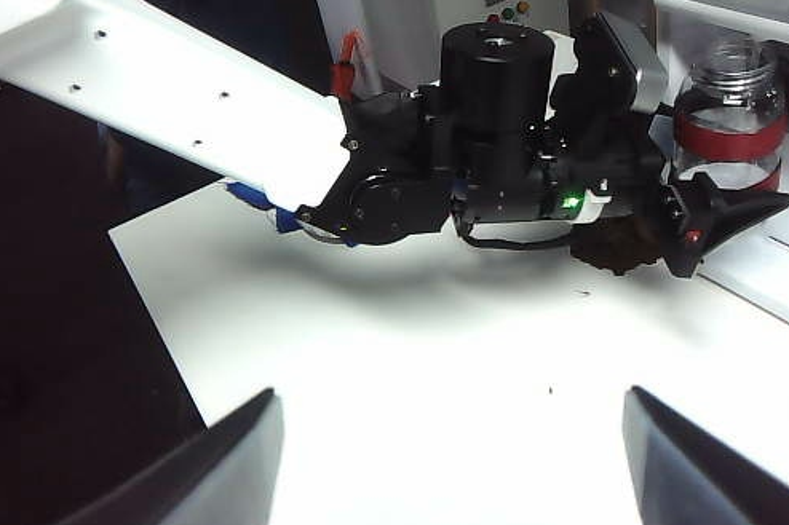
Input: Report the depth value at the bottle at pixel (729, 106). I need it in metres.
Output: Somewhere near 0.427 metres.
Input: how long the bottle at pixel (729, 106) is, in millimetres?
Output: About 91 millimetres.
